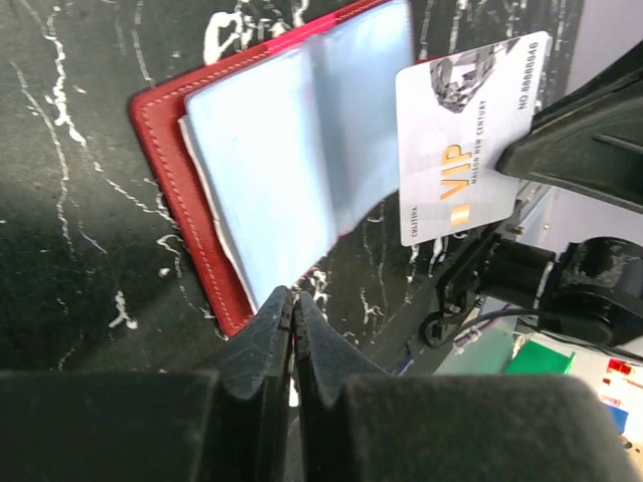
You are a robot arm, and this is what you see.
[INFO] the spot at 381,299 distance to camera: 0.301m
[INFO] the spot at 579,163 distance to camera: 0.182m
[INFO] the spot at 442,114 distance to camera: 0.161m
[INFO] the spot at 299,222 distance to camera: 0.192m
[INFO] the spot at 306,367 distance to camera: 0.083m
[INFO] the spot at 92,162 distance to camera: 0.122m
